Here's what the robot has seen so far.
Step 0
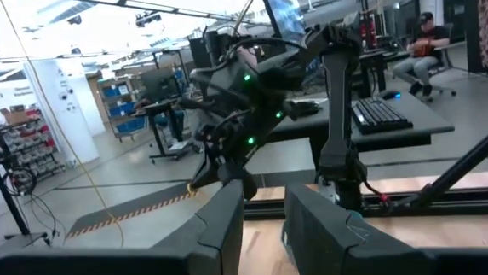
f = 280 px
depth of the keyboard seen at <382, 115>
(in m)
1.01 meters
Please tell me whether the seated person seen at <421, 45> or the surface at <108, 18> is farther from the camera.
the surface at <108, 18>
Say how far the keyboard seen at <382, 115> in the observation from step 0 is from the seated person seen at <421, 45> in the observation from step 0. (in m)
4.32 meters
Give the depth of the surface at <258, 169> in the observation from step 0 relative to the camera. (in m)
3.36 meters
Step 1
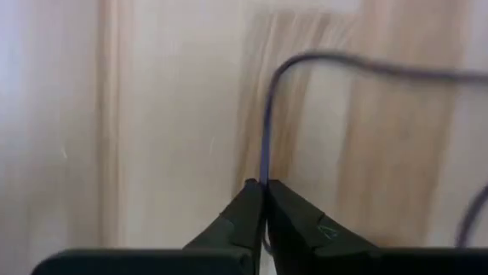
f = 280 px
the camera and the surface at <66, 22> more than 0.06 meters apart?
yes
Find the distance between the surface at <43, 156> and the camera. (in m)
0.11 meters
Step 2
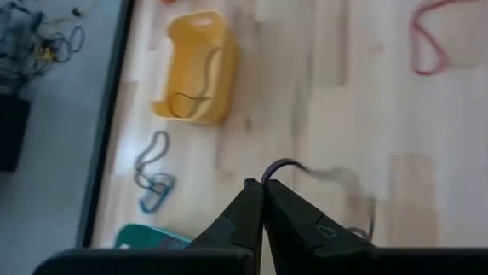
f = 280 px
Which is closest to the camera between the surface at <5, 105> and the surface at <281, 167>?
the surface at <281, 167>
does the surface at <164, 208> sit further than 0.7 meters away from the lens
no
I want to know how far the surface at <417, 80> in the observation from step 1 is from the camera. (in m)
0.11 meters
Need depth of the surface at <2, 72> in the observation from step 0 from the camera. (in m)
4.78 meters
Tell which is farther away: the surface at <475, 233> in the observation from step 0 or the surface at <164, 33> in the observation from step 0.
the surface at <164, 33> in the observation from step 0
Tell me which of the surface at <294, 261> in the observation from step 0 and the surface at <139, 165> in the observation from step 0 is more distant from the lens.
the surface at <139, 165> in the observation from step 0
